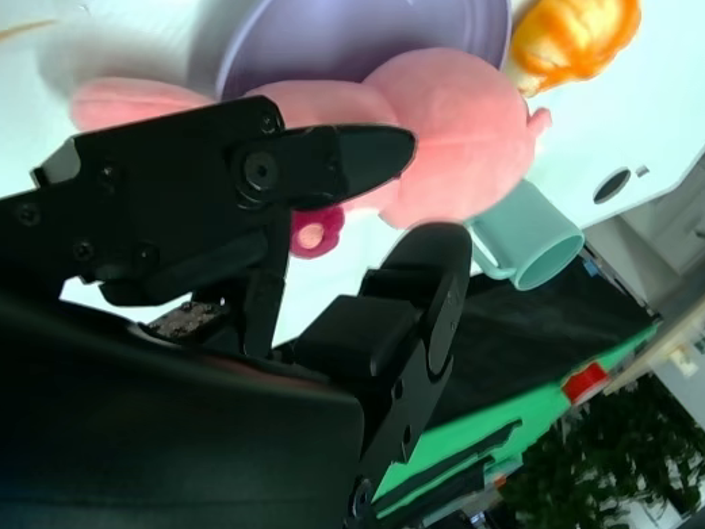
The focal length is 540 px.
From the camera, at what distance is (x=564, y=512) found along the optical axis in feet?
10.531

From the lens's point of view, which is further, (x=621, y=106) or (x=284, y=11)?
(x=621, y=106)

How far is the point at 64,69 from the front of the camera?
0.247 meters

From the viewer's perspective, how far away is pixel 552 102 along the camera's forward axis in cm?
45.8

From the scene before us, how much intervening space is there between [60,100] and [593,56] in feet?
1.085

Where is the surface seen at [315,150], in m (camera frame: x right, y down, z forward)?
(-0.007, -0.021, 0.100)

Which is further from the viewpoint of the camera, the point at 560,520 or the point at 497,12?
the point at 560,520

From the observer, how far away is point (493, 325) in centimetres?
93.0

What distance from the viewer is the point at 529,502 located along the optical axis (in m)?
3.279

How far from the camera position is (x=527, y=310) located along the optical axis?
0.950 m

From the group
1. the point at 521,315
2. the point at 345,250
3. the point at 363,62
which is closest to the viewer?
the point at 363,62

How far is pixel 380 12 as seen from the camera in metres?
0.301

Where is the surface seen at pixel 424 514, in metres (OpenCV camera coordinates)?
(0.164, 0.570, 1.196)

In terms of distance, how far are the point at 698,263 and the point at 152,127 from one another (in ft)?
7.731

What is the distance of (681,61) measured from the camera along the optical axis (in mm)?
525

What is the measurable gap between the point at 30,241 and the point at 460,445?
38.95 inches

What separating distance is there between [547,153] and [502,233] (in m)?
0.112

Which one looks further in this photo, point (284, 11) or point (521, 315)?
point (521, 315)

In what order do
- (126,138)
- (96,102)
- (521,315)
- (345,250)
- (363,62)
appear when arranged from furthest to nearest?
(521,315), (345,250), (363,62), (96,102), (126,138)

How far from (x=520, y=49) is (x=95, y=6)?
26.5cm

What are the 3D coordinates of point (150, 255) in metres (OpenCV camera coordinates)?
(-0.031, -0.001, 0.084)

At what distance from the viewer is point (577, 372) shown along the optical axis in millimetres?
956

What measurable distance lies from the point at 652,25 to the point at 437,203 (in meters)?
0.320
